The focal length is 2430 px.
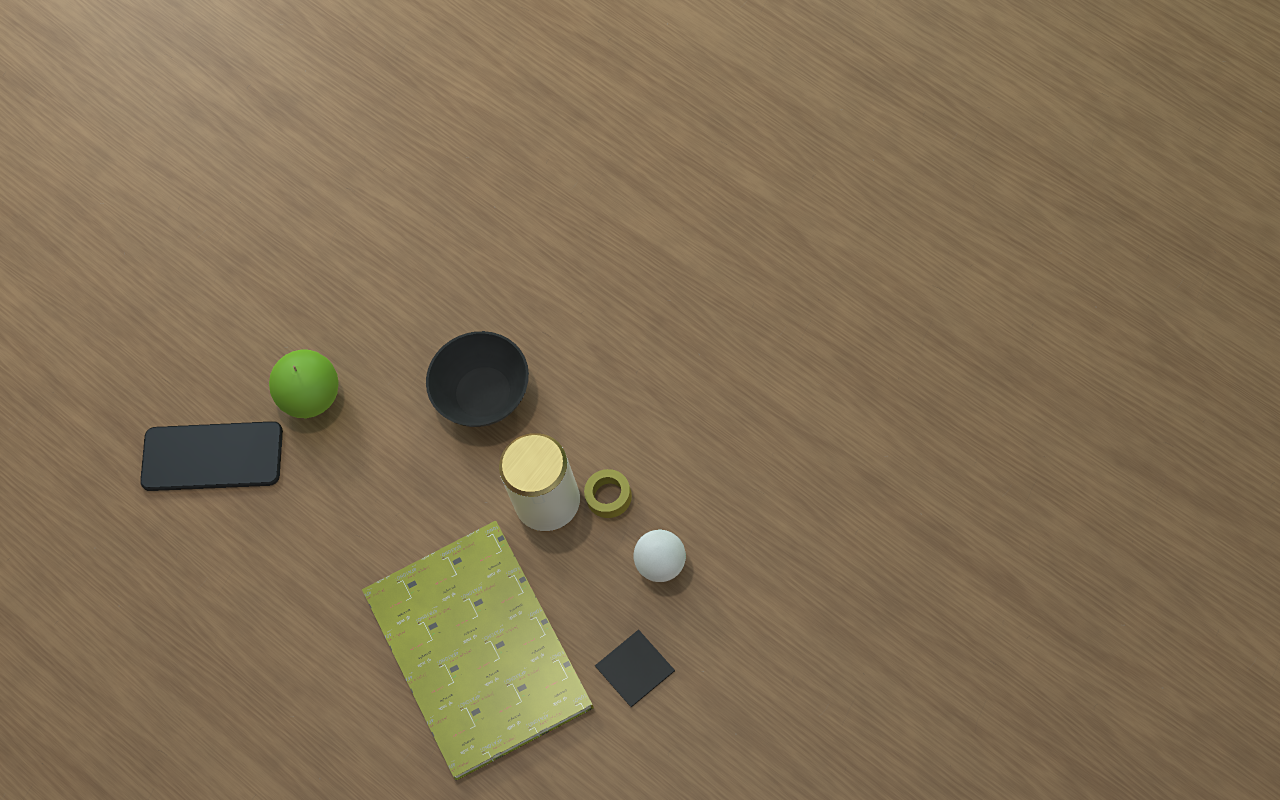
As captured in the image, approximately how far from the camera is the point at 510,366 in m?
2.76

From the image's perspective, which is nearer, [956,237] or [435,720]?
[435,720]

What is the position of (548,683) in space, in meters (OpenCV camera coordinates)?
(-0.098, 0.304, 2.601)

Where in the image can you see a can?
(539, 482)

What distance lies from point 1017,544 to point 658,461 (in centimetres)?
40.6

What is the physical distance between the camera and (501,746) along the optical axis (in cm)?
257.8

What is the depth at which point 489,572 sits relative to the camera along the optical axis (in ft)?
8.73

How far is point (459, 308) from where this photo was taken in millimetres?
2819

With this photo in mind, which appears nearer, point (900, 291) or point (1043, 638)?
point (1043, 638)

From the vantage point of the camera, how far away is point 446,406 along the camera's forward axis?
2748 mm

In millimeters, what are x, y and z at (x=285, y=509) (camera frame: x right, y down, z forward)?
(-400, 124, 2738)

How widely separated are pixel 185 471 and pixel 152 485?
0.04m

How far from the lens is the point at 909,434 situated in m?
2.69

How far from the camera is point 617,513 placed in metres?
2.68

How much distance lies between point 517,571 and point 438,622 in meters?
0.10

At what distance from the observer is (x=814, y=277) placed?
9.126 ft

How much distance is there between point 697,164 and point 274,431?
23.02 inches

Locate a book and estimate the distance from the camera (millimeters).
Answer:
(477, 650), 2626 millimeters

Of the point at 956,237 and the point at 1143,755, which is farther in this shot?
the point at 956,237
